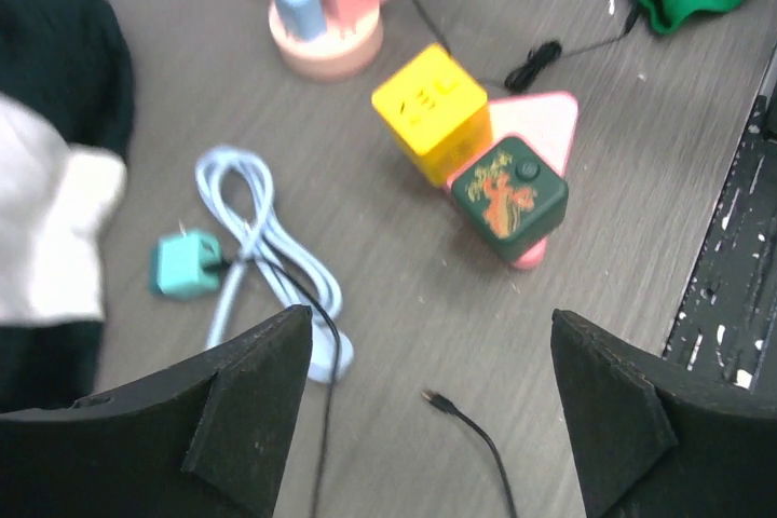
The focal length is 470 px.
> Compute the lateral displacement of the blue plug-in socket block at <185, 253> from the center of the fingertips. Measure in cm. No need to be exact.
Best guess: 18 cm to the left.
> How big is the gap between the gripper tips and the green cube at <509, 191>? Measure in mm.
154 mm.
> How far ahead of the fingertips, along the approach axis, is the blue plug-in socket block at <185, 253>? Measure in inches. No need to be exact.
Around 5 in to go.
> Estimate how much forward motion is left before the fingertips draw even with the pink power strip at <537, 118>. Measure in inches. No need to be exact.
That'd be 9 in.
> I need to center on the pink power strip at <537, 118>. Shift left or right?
Right, that's it.
